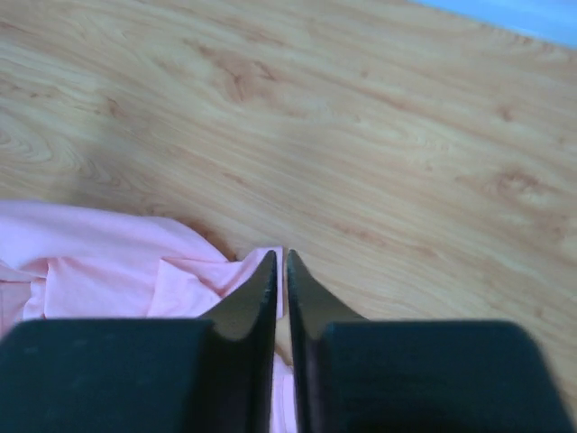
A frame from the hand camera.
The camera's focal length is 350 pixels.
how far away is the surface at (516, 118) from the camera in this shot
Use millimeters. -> 350
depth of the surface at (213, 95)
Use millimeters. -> 404
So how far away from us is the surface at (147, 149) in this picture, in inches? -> 16.0
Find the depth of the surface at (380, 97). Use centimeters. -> 37.4
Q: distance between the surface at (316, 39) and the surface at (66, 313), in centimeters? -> 40.7
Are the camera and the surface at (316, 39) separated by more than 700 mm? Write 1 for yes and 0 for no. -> 0
